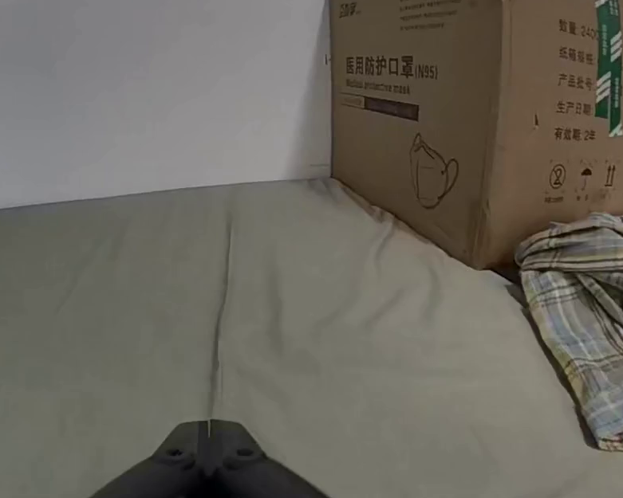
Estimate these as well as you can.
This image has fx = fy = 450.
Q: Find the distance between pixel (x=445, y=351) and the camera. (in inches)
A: 18.7
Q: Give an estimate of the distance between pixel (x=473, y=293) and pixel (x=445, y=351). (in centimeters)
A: 15.2
